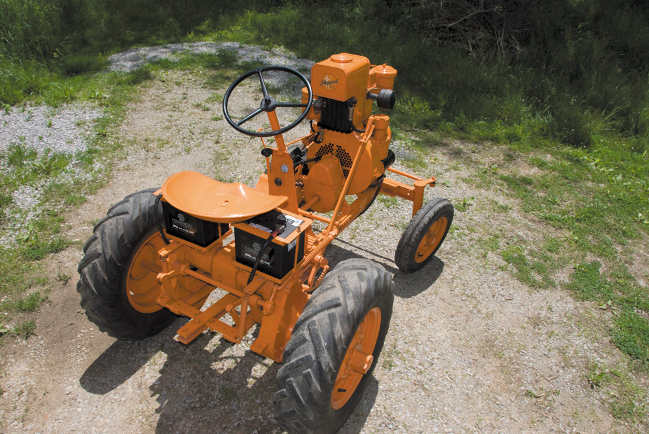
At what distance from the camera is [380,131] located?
4.21 metres

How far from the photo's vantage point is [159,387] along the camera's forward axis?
3.42m

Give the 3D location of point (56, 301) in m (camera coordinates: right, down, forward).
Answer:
(-2.49, 0.78, 4.05)

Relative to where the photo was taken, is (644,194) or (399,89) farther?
(399,89)

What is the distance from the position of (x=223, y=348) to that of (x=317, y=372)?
1.49 meters

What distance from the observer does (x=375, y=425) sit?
3334 millimetres

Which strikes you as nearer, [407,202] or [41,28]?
[407,202]

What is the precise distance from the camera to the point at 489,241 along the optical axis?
5.41 meters

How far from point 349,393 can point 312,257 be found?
3.37ft

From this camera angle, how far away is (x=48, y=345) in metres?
3.67

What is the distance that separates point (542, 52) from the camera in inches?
379

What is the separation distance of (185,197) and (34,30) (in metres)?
8.52

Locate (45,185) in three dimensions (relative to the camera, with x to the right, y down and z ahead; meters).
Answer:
(-3.52, -0.39, 5.50)

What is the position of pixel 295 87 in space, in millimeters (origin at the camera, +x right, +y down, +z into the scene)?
(-592, -2659, 8945)

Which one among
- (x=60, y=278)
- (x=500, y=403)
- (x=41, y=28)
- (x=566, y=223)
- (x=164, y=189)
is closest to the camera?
(x=164, y=189)

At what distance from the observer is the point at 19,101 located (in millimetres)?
7008

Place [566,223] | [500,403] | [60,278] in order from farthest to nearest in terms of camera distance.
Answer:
[566,223], [60,278], [500,403]

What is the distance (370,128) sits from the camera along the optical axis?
4160mm

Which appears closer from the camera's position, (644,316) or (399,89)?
(644,316)

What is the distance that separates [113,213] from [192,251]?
0.76 metres

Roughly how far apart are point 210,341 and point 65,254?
2005mm

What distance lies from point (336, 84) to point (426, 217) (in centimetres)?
163

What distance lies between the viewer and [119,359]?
360 cm
